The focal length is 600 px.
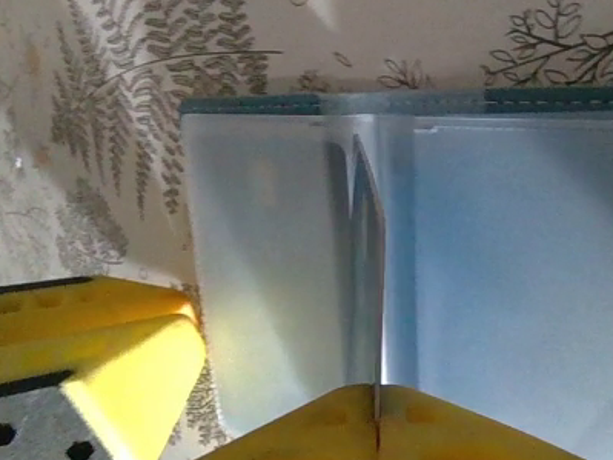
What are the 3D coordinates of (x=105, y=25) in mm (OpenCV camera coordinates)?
(-70, -72, 213)

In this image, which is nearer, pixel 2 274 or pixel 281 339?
pixel 281 339

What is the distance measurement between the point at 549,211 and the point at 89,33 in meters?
0.19

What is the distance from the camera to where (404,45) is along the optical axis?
0.12 m

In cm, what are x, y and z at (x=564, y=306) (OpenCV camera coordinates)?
(4.1, 1.2, 9.3)

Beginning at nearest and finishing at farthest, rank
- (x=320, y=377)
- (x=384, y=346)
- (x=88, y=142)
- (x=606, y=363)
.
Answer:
(x=606, y=363)
(x=384, y=346)
(x=320, y=377)
(x=88, y=142)

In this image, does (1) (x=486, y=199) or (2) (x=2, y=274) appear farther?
(2) (x=2, y=274)

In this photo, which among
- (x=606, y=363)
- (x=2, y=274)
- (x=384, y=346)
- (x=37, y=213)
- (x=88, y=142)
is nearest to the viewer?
(x=606, y=363)

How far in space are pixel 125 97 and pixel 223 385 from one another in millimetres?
103

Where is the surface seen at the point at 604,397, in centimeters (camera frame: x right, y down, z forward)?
(4.7, 2.6, 9.1)

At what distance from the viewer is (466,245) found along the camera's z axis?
0.10 meters

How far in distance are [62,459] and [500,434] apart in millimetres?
114

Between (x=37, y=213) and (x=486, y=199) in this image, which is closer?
(x=486, y=199)

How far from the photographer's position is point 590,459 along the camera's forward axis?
0.10 m

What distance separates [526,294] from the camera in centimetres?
9.8

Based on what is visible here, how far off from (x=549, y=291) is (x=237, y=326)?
0.329 ft

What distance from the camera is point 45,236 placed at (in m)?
0.30

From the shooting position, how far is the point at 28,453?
0.15m

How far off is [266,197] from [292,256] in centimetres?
1.6

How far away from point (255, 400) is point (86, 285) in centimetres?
6.6

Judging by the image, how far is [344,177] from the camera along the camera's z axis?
12.6cm

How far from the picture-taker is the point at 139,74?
202mm

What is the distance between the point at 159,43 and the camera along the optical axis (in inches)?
7.44
